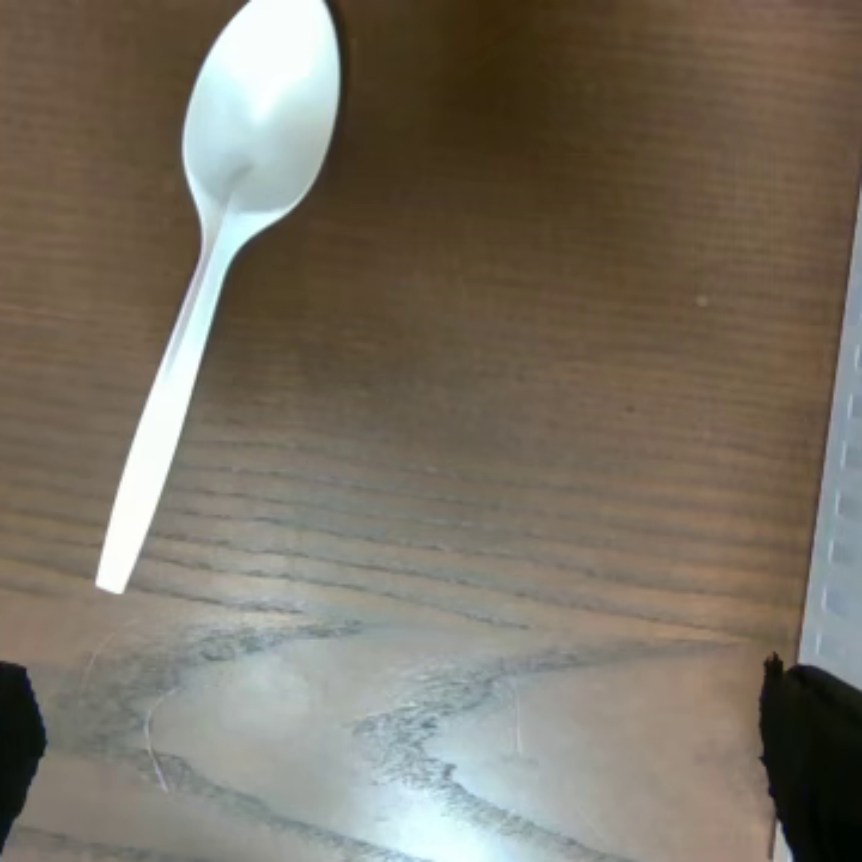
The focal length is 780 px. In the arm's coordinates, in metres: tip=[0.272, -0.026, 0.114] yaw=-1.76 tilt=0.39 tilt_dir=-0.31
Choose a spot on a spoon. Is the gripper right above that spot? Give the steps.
Spoon: at (271, 75)
Going straight down, the gripper lands at: (365, 519)
Gap right in the image ≈ -0.027 m
Gap up in the image ≈ 0.119 m
Image right, in the arm's axes = (cos(yaw), sin(yaw)) = (cos(-1.76), sin(-1.76)) = (-0.188, -0.982)
Image up, in the arm's axes = (-sin(yaw), cos(yaw)) = (0.982, -0.188)
Move = gap right * image right + gap up * image up = -0.027 * (-0.188, -0.982) + 0.119 * (0.982, -0.188) = (0.122, 0.004) m
Target = tip + move = (0.272, -0.026) + (0.122, 0.004) = (0.394, -0.022) m
Distance to move = sqrt(0.122^2 + 0.004^2) = 0.122 m
Lined up (within 0.02 m)? 0.122 >= 0.02, so no
